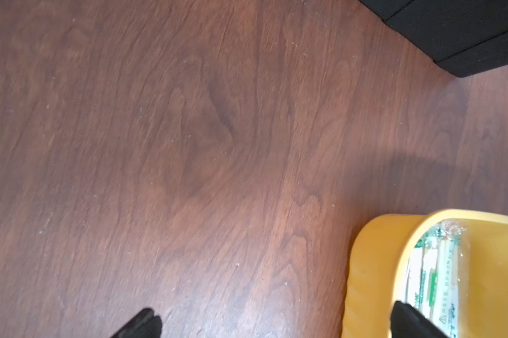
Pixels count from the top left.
After a left-right mirror of this image, would the part of the black toolbox at x=486, y=8 sit in the left or right half? left
Would swinging the camera left bring the black toolbox at x=486, y=8 closer to the middle of the image? no
